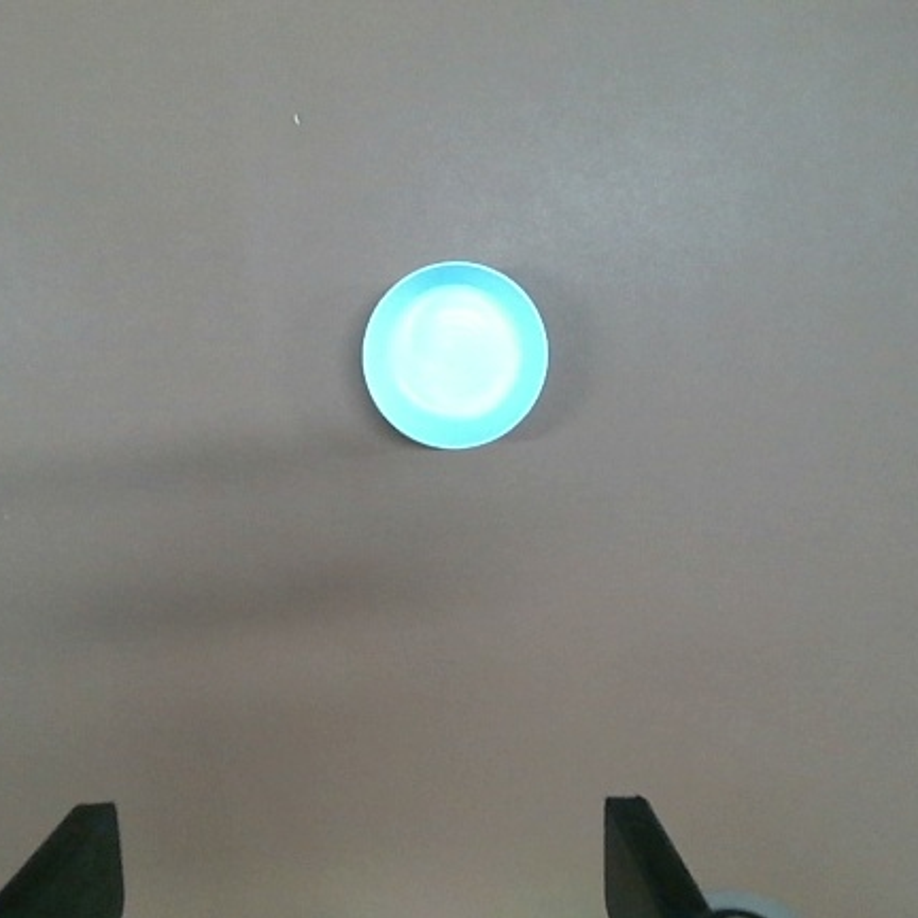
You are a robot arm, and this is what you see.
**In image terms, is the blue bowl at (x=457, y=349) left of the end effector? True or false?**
false

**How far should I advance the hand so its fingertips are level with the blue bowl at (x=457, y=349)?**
411 mm

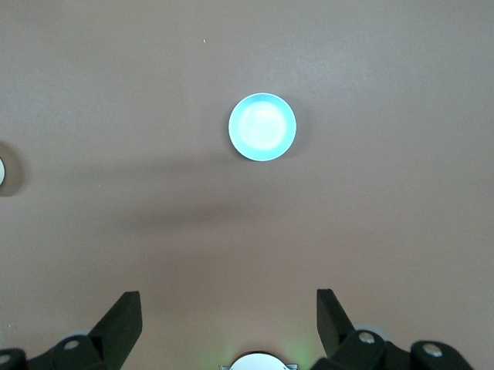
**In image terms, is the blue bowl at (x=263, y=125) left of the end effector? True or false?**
false

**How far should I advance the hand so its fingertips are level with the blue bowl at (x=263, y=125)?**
412 mm

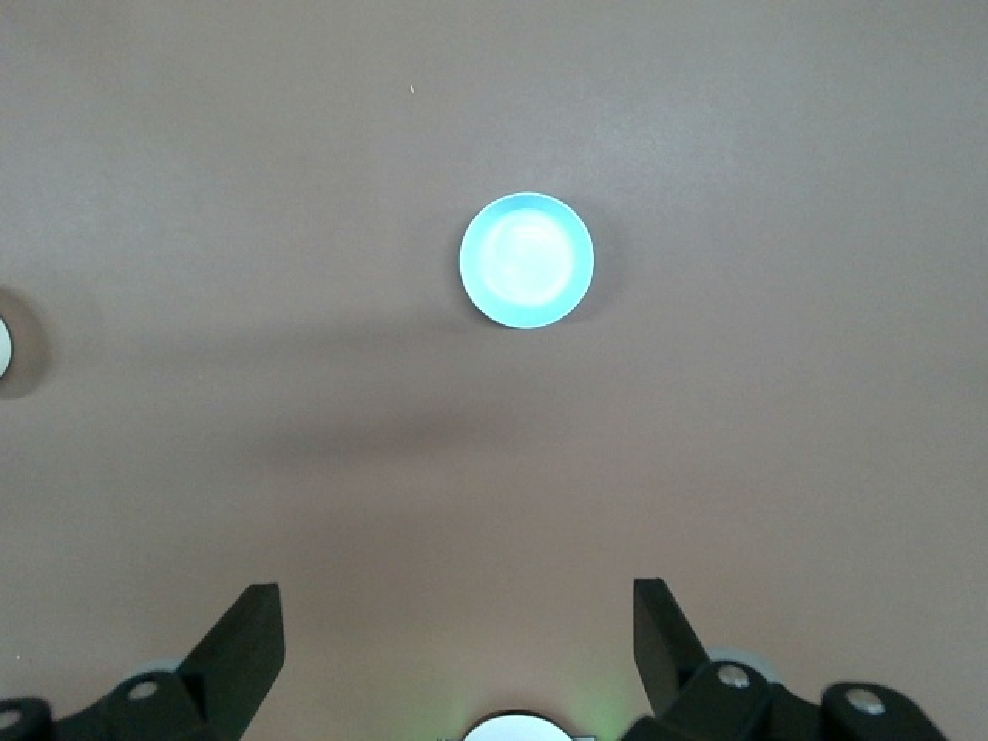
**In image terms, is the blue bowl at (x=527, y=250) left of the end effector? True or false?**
false

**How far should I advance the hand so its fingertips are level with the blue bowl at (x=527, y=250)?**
412 mm

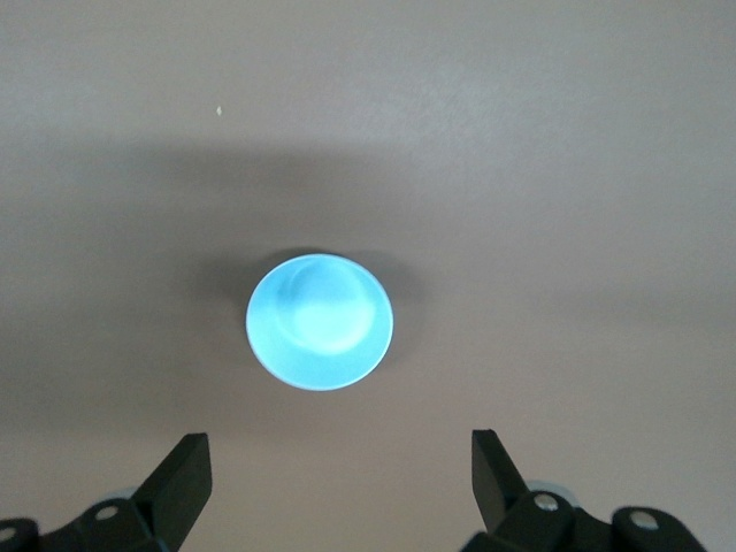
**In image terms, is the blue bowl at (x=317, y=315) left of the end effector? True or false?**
true

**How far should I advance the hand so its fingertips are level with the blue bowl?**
241 mm

